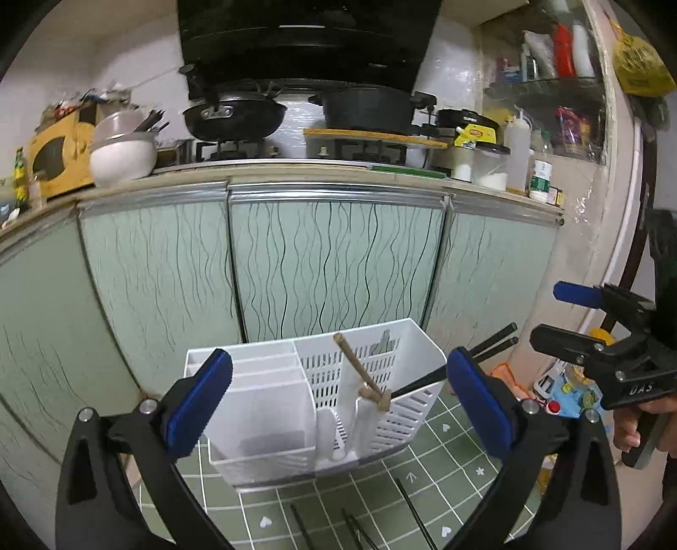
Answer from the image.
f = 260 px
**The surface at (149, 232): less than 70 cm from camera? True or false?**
true

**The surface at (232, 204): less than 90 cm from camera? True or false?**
true

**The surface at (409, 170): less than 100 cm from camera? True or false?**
true

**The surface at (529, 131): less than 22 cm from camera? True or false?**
false

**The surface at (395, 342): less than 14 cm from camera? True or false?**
false

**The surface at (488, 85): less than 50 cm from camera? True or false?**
false

